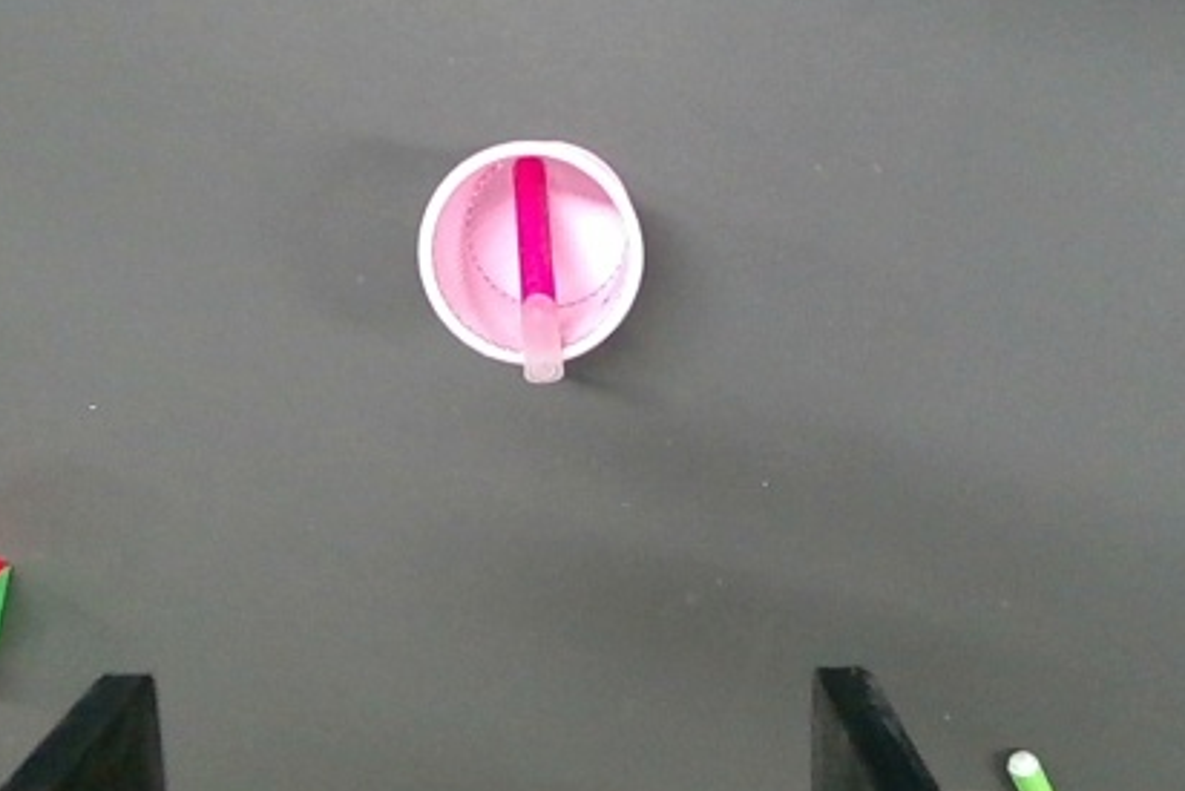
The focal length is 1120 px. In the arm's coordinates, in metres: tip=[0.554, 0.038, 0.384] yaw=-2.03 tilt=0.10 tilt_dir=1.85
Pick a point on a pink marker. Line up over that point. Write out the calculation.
Pink marker: pixel (542, 346)
Where the gripper would land: (600, 324)
Error right in the picture: about -0.020 m
Error up in the picture: about 0.007 m
Picture right, in the arm's axes = (cos(yaw), sin(yaw)) = (cos(-2.03), sin(-2.03)) = (-0.443, -0.896)
Picture up, in the arm's axes = (-sin(yaw), cos(yaw)) = (0.896, -0.443)
Move = error right * picture right + error up * picture up = -0.020 * (-0.443, -0.896) + 0.007 * (0.896, -0.443) = (0.015, 0.015) m
Target = tip + move = (0.554, 0.038) + (0.015, 0.015) = (0.569, 0.053) m
Distance to move = sqrt(0.015^2 + 0.015^2) = 0.021 m
Lined up before the move (within 0.02 m)? 0.021 >= 0.02, so no
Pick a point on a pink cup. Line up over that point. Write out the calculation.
Pink cup: pixel (467, 237)
Where the gripper would land: (600, 324)
Error right in the picture: about -0.062 m
Error up in the picture: about 0.045 m
Picture right, in the arm's axes = (cos(yaw), sin(yaw)) = (cos(-2.03), sin(-2.03)) = (-0.443, -0.896)
Picture up, in the arm's axes = (-sin(yaw), cos(yaw)) = (0.896, -0.443)
Move = error right * picture right + error up * picture up = -0.062 * (-0.443, -0.896) + 0.045 * (0.896, -0.443) = (0.068, 0.036) m
Target = tip + move = (0.554, 0.038) + (0.068, 0.036) = (0.622, 0.074) m
Distance to move = sqrt(0.068^2 + 0.036^2) = 0.077 m
Lined up before the move (within 0.02 m)? 0.077 >= 0.02, so no
